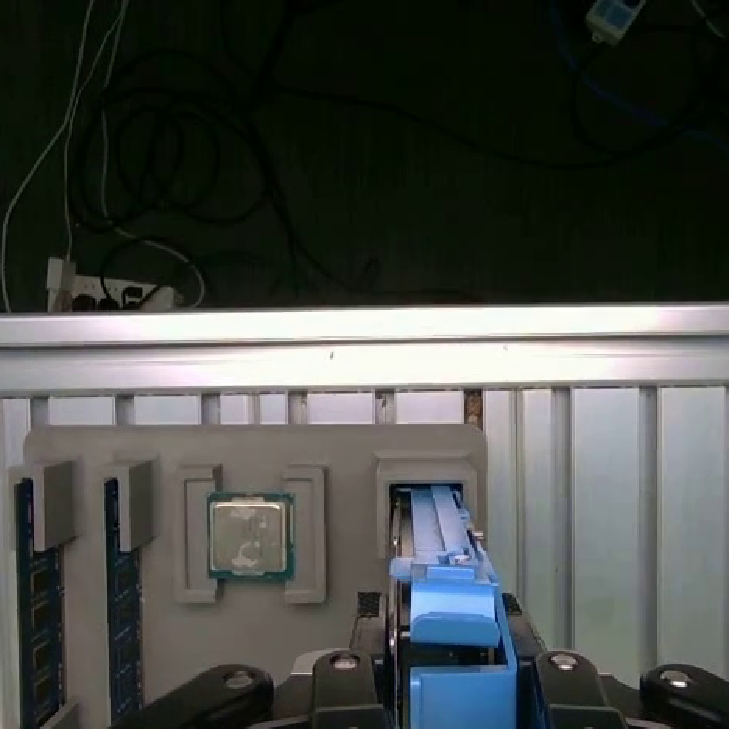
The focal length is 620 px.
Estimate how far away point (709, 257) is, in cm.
111.9
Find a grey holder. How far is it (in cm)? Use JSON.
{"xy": [354, 452], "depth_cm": 27.4}
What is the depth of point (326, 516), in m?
0.272
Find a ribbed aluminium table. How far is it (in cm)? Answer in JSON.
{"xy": [690, 531], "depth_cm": 28.3}
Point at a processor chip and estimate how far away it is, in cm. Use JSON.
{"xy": [250, 538], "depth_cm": 26.2}
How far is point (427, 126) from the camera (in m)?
1.107
